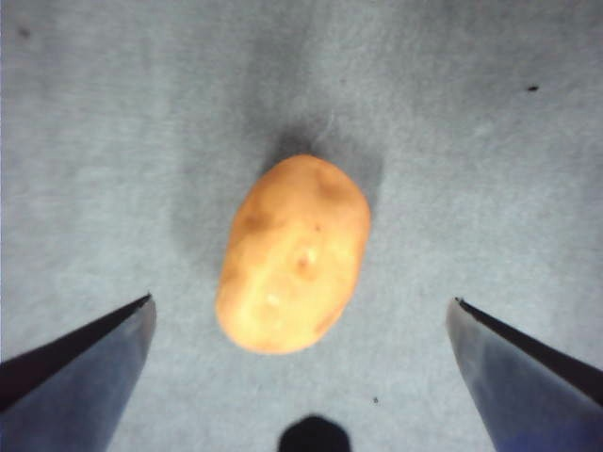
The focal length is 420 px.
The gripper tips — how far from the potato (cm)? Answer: 4.5
